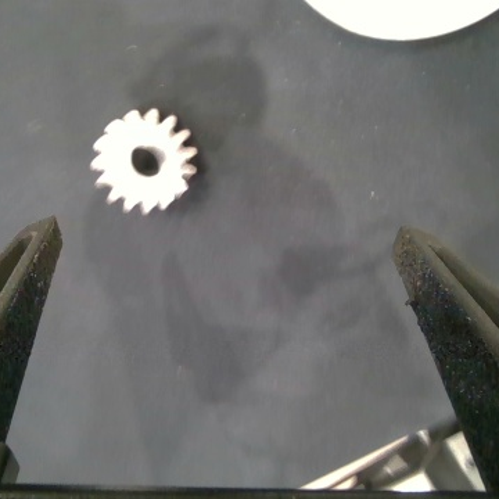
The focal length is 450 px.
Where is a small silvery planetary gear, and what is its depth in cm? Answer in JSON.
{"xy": [144, 154], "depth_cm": 19.7}
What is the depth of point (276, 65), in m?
0.203
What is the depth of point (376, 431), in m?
0.279
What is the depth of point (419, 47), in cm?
20.2
